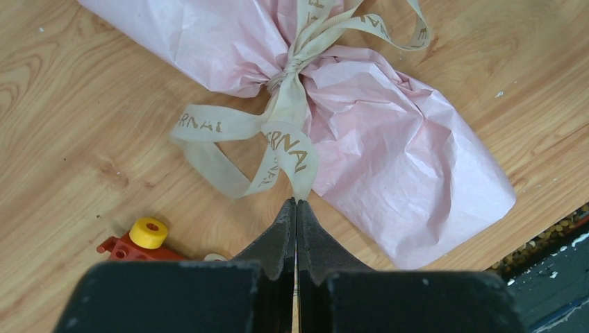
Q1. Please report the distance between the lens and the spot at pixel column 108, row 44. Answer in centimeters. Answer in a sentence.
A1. From the viewpoint of this photo, the spot at pixel column 108, row 44 is 22.8 cm away.

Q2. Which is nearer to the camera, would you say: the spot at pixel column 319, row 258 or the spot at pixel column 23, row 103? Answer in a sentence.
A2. Measured from the camera, the closer of the spot at pixel column 319, row 258 and the spot at pixel column 23, row 103 is the spot at pixel column 319, row 258.

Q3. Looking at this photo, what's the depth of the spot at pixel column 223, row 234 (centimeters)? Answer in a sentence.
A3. The distance between the lens and the spot at pixel column 223, row 234 is 26.7 cm.

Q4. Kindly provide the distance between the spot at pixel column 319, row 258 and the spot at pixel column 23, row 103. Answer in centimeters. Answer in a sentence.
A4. The distance from the spot at pixel column 319, row 258 to the spot at pixel column 23, row 103 is 28.4 cm.

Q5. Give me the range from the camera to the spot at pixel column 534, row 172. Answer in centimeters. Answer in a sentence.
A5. The estimated depth of the spot at pixel column 534, row 172 from the camera is 26.6 cm.

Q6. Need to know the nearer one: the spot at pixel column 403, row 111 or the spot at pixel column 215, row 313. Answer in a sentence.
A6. Of the spot at pixel column 403, row 111 and the spot at pixel column 215, row 313, the one in front from the camera's view is the spot at pixel column 215, row 313.

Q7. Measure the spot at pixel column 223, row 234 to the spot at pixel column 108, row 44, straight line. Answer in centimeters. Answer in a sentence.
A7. The spot at pixel column 108, row 44 lies at a distance from the spot at pixel column 223, row 234 of about 17.8 cm.

